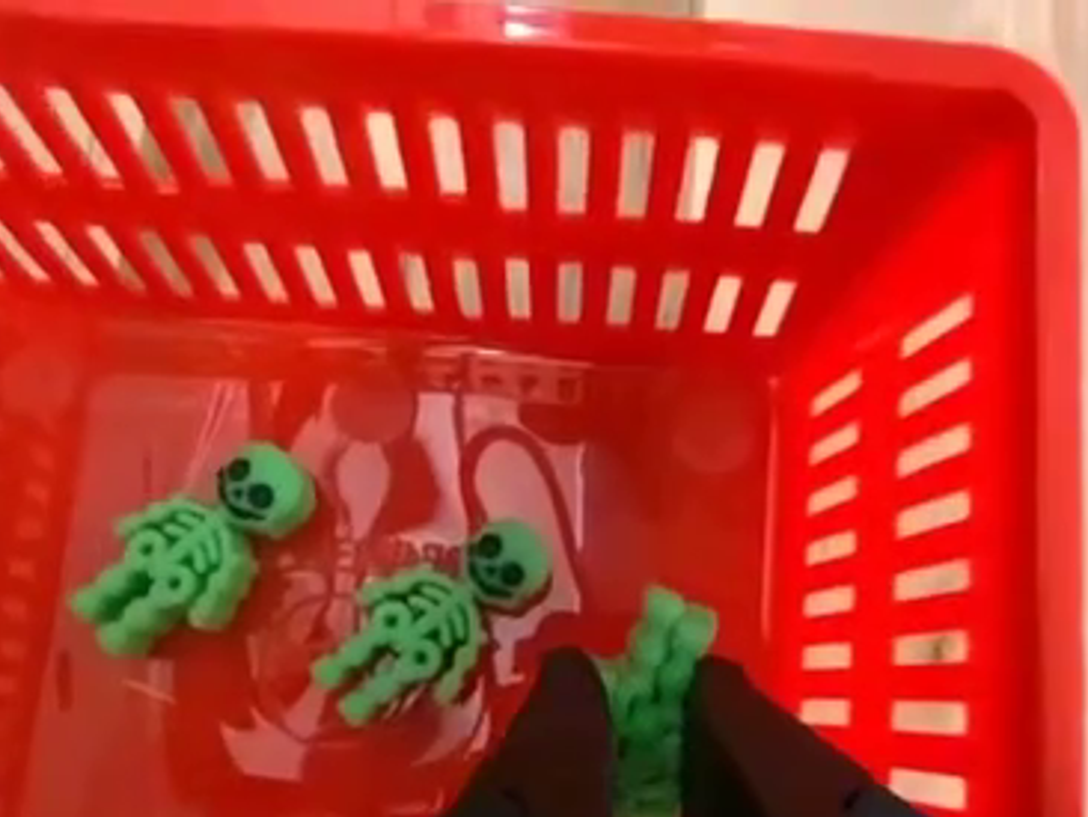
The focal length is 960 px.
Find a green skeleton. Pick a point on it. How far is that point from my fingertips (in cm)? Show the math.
Where the fingertips would meet: at (664, 697), depth ≈ 10.9 cm
Green skeleton: at (179, 577), depth ≈ 12.8 cm
Forward = object depth - fingertip depth = 12.8 - 10.9 = 1.9 cm
Right of the fingertips ≈ -6.3 cm
Down from the fingertips ≈ -1.3 cm
Distance = sqrt(forward^2 + right^2 + down^2) = sqrt(1.9^2 + (-6.3)^2 + (-1.3)^2) = 6.7 cm
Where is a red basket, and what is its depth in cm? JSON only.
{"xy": [616, 277], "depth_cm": 12.5}
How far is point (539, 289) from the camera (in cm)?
12.8
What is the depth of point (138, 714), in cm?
13.3
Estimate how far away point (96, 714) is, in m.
0.133
